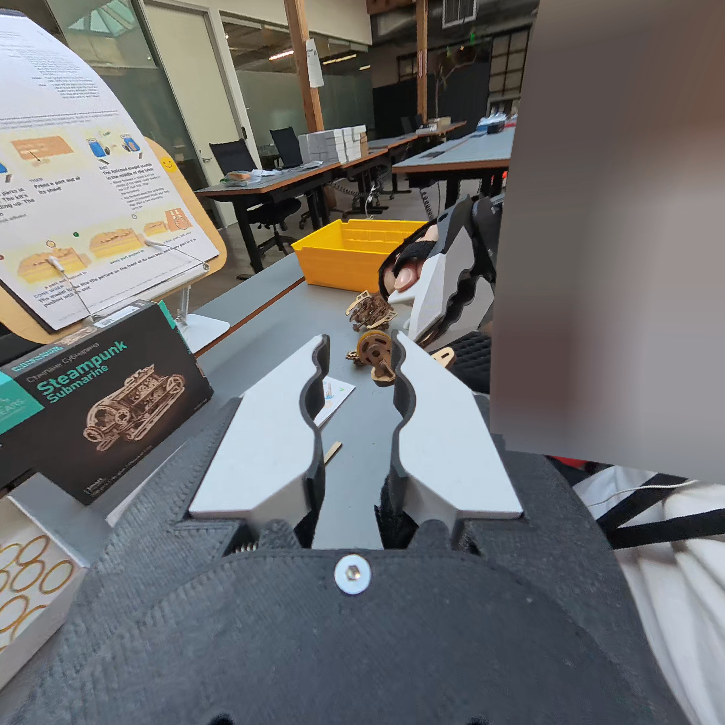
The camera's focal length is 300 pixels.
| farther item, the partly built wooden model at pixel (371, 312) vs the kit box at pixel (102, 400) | the partly built wooden model |
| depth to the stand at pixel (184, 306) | 63 cm |
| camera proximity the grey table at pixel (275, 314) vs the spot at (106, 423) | the spot at (106, 423) |
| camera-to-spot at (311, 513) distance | 32 cm |
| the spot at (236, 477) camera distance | 7 cm |
